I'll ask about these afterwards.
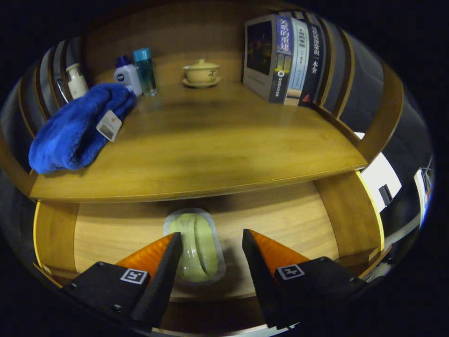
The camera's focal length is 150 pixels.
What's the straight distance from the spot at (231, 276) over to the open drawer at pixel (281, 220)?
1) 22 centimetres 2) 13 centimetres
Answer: 2
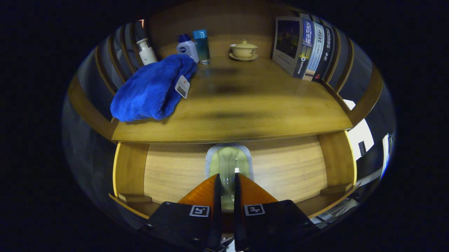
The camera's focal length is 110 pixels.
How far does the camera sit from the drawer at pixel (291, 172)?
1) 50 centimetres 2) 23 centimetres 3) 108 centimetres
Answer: 2
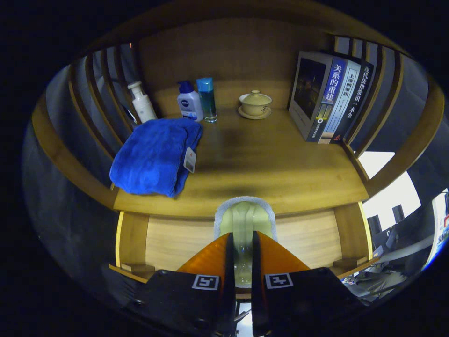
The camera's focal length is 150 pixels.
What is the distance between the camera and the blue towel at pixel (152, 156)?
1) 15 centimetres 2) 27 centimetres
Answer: 2
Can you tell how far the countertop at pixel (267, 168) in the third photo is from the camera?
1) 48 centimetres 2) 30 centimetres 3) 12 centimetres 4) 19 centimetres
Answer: 2
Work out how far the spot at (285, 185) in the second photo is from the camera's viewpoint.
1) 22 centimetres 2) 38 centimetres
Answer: 1
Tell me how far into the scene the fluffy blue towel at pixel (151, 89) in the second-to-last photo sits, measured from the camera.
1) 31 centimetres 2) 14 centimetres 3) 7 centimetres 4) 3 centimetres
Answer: 2
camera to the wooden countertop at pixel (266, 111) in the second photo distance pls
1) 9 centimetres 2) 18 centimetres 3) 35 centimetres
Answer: 2
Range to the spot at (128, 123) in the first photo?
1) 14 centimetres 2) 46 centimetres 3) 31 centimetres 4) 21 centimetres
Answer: 4
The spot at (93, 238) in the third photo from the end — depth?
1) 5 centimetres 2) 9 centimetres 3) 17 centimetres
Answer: 3
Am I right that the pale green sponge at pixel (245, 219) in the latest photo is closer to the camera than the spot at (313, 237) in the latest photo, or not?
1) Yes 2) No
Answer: 1
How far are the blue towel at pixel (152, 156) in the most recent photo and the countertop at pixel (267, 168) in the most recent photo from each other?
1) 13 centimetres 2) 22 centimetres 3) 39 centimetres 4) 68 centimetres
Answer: 2
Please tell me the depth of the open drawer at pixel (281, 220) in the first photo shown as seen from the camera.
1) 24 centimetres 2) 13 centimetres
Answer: 1
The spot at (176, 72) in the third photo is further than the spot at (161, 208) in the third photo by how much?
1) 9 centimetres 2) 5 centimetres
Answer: 1
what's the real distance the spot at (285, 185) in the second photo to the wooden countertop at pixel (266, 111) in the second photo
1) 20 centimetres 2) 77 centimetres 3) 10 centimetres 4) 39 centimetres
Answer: 1
